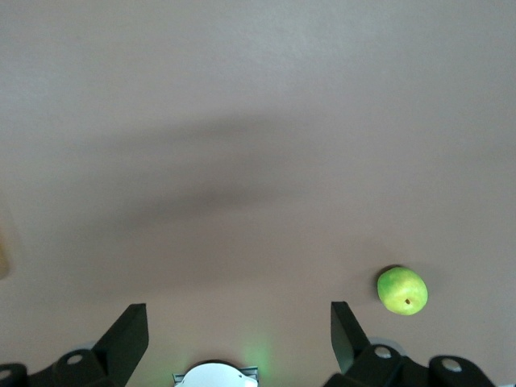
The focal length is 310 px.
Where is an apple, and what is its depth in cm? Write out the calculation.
Pixel: (402, 290)
Endpoints: (381, 301), (422, 281)
Apparent size = √((422 − 381)² + (301 − 281)²) = 46 px
Actual size ≈ 7.9 cm
Distance = focal length × actual size ÷ apparent size = 310 × 7.9 ÷ 46 = 53.2 cm
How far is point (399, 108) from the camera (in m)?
0.487
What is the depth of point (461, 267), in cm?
59.3
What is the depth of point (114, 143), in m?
0.504
